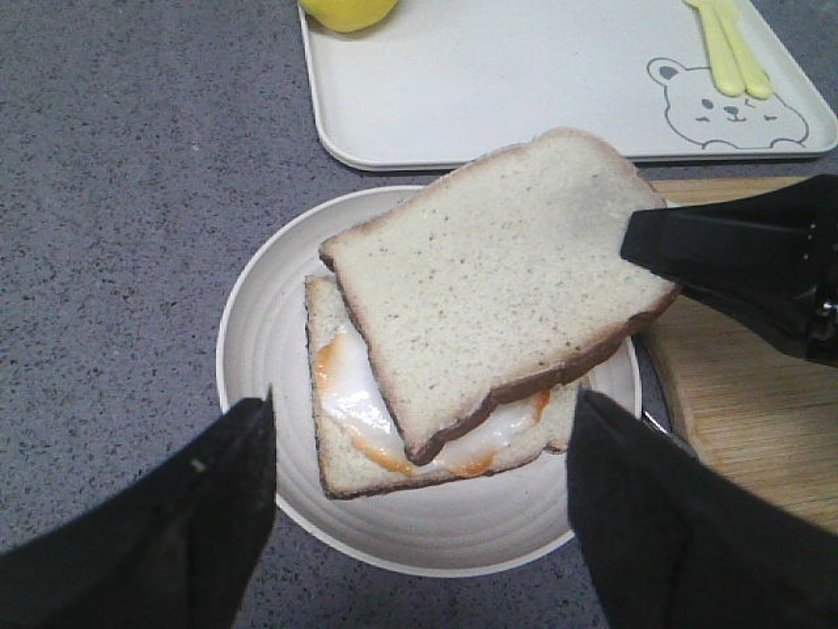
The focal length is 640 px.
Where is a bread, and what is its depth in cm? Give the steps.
Pixel: (490, 288)
Edge pixels: (371, 354), (659, 196)
Span in the image = √((659 − 371)² + (354 − 196)²) = 328 px
Physical span ≈ 13.7 cm
Depth = focal length × physical span / span in the image = 640 × 13.7 / 328 = 26.7 cm
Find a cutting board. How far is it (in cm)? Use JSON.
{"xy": [754, 409], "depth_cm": 32.5}
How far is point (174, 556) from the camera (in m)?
0.075
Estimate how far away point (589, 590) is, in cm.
28.1
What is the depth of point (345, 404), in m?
0.283
